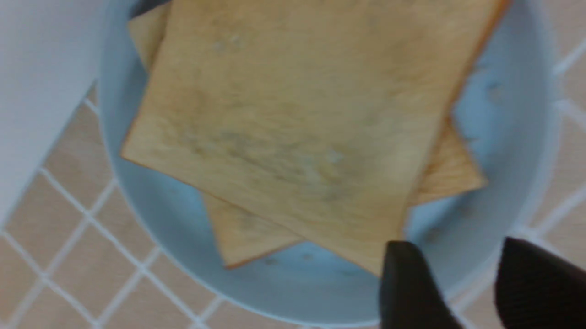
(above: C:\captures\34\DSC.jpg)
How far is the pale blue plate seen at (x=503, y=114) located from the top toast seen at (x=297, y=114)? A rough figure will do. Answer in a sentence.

The vector from the pale blue plate seen at (x=503, y=114) to the top toast seen at (x=297, y=114) has a length of 3 inches.

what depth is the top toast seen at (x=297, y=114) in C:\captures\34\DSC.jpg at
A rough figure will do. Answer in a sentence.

Along the camera's viewing axis, the top toast seen at (x=297, y=114) in C:\captures\34\DSC.jpg is 7 inches out.

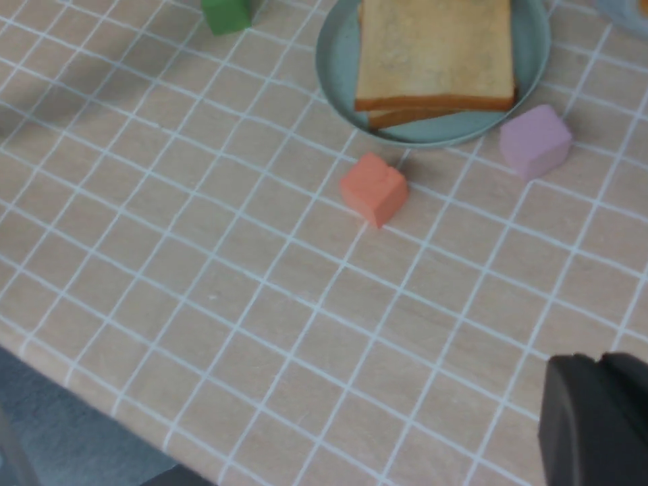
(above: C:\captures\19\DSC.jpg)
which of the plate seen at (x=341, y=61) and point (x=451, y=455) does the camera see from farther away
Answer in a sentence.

Ranking the plate seen at (x=341, y=61) and point (x=451, y=455) by depth, the farther comes out as the plate seen at (x=341, y=61).

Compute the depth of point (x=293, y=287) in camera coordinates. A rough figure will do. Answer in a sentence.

The distance between the lens and point (x=293, y=287) is 19 inches.

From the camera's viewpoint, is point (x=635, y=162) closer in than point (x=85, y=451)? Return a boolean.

true

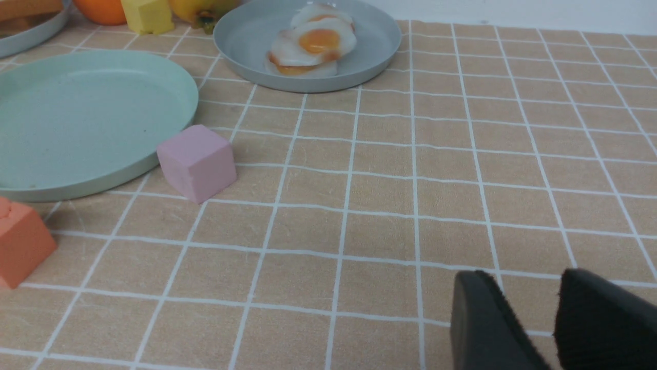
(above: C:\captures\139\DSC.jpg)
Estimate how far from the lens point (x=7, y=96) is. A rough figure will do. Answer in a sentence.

Point (x=7, y=96) lies at roughly 16 inches from the camera.

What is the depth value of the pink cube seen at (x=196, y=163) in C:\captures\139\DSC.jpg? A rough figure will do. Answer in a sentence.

The pink cube seen at (x=196, y=163) in C:\captures\139\DSC.jpg is at a depth of 12 inches.

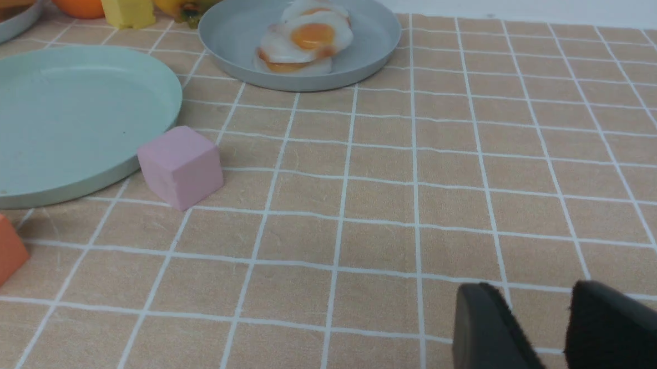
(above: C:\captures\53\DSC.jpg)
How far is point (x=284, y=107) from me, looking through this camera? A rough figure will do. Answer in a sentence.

The distance between the lens and point (x=284, y=107) is 16 inches.

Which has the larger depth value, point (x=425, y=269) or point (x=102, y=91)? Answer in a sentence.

As for point (x=425, y=269) and point (x=102, y=91), the farther away is point (x=102, y=91).

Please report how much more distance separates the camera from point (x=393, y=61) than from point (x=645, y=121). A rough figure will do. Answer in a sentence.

How much farther point (x=393, y=61) is than point (x=645, y=121) from the camera: 3 inches.

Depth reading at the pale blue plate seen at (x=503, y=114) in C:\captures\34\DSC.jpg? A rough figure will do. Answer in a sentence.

The photo places the pale blue plate seen at (x=503, y=114) in C:\captures\34\DSC.jpg at a depth of 7 inches.

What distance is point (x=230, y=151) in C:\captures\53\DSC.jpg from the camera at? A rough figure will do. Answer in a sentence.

Point (x=230, y=151) in C:\captures\53\DSC.jpg has a depth from the camera of 15 inches.

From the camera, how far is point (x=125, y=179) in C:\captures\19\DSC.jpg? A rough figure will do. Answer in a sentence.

Point (x=125, y=179) in C:\captures\19\DSC.jpg has a depth from the camera of 21 inches.

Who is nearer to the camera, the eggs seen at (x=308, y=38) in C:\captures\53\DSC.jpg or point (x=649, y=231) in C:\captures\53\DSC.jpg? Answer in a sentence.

Between the eggs seen at (x=308, y=38) in C:\captures\53\DSC.jpg and point (x=649, y=231) in C:\captures\53\DSC.jpg, the one closer to the camera is point (x=649, y=231) in C:\captures\53\DSC.jpg.

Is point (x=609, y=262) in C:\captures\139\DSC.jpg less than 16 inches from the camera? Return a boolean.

true

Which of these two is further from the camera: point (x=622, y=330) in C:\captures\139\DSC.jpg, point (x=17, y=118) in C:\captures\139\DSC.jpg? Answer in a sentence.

Of point (x=622, y=330) in C:\captures\139\DSC.jpg and point (x=17, y=118) in C:\captures\139\DSC.jpg, the more distant from the viewpoint is point (x=17, y=118) in C:\captures\139\DSC.jpg.

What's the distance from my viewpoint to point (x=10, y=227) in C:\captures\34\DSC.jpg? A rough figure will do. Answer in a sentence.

Point (x=10, y=227) in C:\captures\34\DSC.jpg appears at a camera distance of 9 inches.

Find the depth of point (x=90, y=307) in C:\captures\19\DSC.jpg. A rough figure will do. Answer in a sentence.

From the lens, point (x=90, y=307) in C:\captures\19\DSC.jpg is about 20 inches away.

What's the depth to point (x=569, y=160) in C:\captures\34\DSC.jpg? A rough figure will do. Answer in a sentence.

The depth of point (x=569, y=160) in C:\captures\34\DSC.jpg is 7 inches.

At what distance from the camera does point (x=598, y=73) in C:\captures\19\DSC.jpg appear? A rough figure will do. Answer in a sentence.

Along the camera's viewing axis, point (x=598, y=73) in C:\captures\19\DSC.jpg is 19 inches out.

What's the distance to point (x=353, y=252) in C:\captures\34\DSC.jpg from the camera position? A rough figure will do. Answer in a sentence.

Point (x=353, y=252) in C:\captures\34\DSC.jpg sits 6 inches from the camera.

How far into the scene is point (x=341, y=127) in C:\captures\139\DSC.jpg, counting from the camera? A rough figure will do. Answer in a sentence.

The camera depth at point (x=341, y=127) in C:\captures\139\DSC.jpg is 15 inches.

